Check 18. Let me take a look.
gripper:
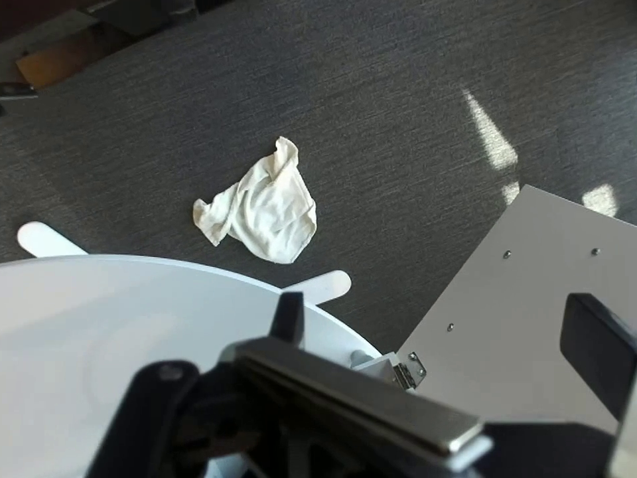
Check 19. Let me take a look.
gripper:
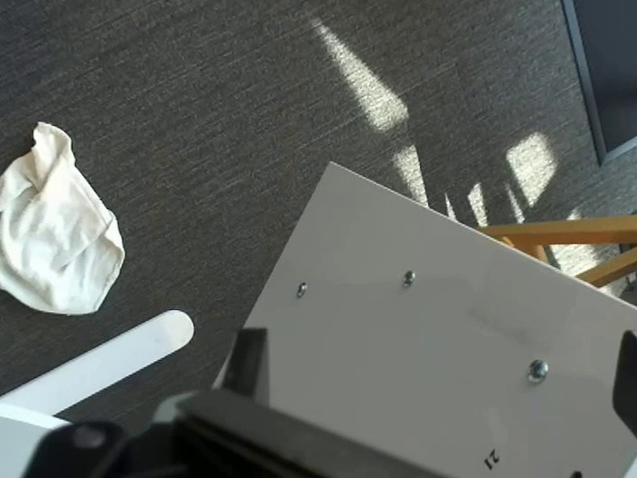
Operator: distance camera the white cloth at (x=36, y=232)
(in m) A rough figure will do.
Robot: 1.2 meters
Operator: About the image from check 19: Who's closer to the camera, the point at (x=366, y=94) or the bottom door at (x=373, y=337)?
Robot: the bottom door at (x=373, y=337)
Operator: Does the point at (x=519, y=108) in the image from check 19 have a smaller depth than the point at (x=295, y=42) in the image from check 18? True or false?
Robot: false
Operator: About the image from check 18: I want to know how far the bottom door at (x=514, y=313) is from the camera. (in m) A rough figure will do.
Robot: 0.5 meters
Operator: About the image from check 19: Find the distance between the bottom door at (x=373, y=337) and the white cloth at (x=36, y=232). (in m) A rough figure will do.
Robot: 1.0 meters
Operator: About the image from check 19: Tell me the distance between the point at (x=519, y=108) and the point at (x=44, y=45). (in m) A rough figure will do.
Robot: 1.0 meters
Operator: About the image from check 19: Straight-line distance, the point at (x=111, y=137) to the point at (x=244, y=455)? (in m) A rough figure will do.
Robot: 1.2 meters
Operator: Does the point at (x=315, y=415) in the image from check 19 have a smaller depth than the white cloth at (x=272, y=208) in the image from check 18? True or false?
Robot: true
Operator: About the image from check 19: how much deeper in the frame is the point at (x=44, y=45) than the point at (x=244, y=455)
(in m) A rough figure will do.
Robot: 1.0 meters
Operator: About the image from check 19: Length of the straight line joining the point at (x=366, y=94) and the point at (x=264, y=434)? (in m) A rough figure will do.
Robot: 1.3 meters
